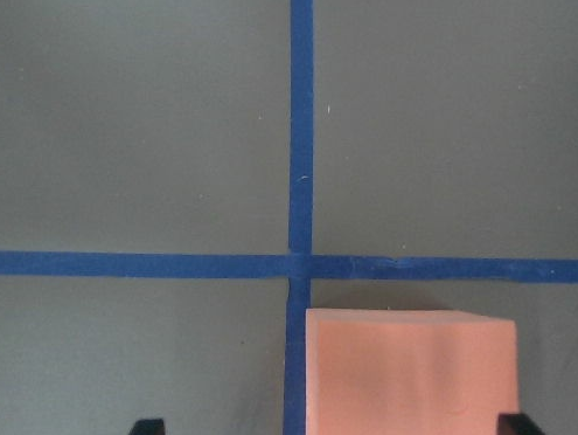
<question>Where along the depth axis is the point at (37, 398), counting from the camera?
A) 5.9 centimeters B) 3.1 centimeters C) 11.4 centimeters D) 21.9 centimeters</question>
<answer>D</answer>
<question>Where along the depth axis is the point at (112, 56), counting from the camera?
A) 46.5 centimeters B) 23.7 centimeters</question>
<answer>B</answer>
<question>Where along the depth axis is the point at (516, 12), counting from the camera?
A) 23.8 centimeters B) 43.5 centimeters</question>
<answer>A</answer>
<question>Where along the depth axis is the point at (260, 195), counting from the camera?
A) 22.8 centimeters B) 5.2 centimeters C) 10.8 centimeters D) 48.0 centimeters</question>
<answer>A</answer>
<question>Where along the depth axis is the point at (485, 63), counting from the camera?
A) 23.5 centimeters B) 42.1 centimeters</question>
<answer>A</answer>
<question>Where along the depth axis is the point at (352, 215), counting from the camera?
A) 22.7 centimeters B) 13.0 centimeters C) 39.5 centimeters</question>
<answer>A</answer>
